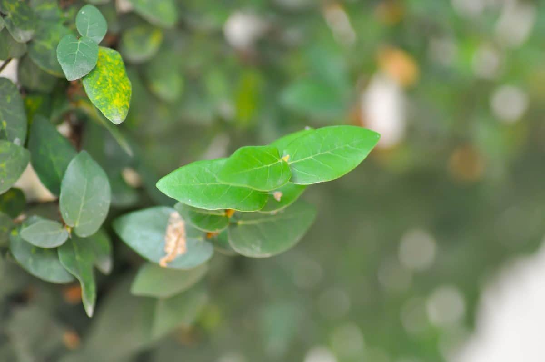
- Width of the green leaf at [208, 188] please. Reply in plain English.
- 1.8 centimetres wide.
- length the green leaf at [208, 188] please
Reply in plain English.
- I'd say 4.0 centimetres.
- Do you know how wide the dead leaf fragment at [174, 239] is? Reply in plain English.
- Probably around 0.9 centimetres.
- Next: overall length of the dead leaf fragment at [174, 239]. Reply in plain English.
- It's 2.3 centimetres long.
